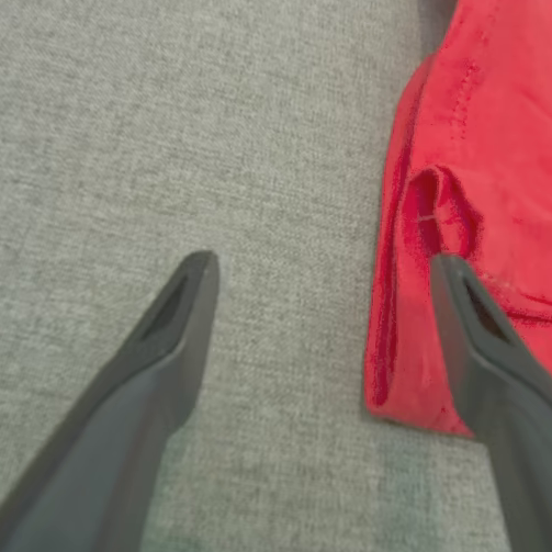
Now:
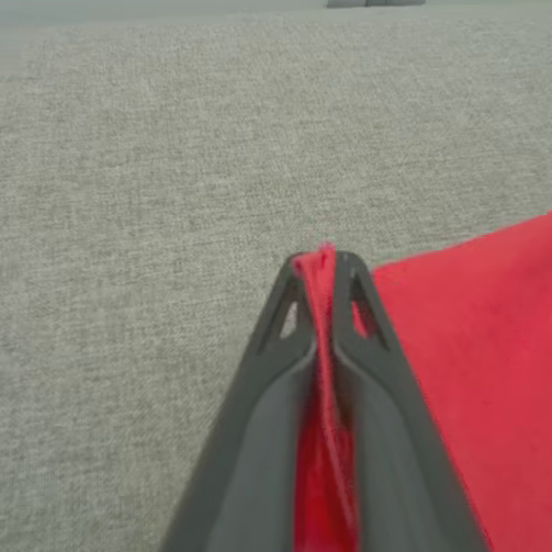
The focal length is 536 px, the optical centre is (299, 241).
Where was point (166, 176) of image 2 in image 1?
out of view
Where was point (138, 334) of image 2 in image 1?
[342, 30]
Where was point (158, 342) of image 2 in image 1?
[355, 41]
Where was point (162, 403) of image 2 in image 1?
[353, 75]
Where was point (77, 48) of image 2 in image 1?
out of view
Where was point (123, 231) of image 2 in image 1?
out of view
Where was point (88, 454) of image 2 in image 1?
[298, 80]
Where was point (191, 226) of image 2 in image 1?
out of view
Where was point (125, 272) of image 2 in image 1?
out of view
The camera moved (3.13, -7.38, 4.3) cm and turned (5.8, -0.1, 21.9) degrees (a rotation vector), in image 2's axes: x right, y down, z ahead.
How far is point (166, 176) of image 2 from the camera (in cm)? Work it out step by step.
In image 1: out of view, so can't triangulate
Depth ≈ 16.9 cm
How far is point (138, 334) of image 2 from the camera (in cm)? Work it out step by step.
In image 1: (342, 30)
Lens distortion: small
With the camera's turn undone = (342, 30) rotated by (-5.8, 0.1, -21.9) degrees = (272, 88)
Shift in y = 88 - 334 = -246 px
Pixels from centre = 88 - 241 = -153 px
Depth = (focal length · move down - pixels from centre · move ahead) / shift = (536 · (-7.38) - (-153) · 4.3) / (-246) = (-3955.68 - (-657.9)) / (-246) = -3297.78 / (-246) = 13.4 cm
